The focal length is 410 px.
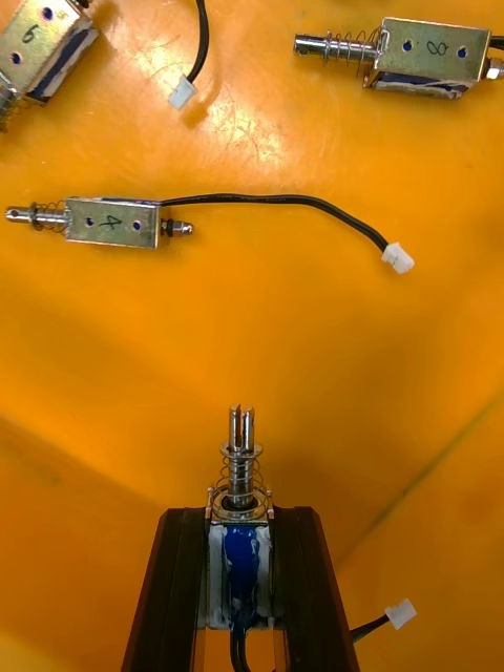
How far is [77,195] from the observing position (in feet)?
0.457

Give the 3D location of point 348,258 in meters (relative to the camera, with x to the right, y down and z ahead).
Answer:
(0.037, -0.023, 0.142)

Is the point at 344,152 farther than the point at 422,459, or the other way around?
the point at 422,459

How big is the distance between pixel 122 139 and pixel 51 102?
25mm

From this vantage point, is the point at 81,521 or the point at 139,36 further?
the point at 81,521

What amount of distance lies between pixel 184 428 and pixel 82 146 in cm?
10.8

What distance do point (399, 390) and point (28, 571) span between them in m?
0.138

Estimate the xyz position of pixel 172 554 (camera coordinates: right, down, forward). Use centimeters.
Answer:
(-1.4, 4.8, 8.5)

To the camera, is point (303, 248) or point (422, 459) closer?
point (303, 248)

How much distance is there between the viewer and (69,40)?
0.377 feet

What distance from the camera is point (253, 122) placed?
13.1 cm

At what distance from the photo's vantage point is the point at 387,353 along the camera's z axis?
0.151m

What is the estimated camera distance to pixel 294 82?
12.8cm

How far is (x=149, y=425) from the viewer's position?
0.163 metres

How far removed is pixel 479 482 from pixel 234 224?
0.125 meters

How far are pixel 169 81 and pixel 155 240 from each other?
5.1 cm

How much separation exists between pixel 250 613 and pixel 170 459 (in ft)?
0.268

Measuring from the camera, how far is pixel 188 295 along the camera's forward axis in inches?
5.82

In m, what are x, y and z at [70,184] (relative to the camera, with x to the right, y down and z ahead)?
(-0.058, -0.048, 0.138)

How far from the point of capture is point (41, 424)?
0.164m

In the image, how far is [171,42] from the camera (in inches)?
4.95
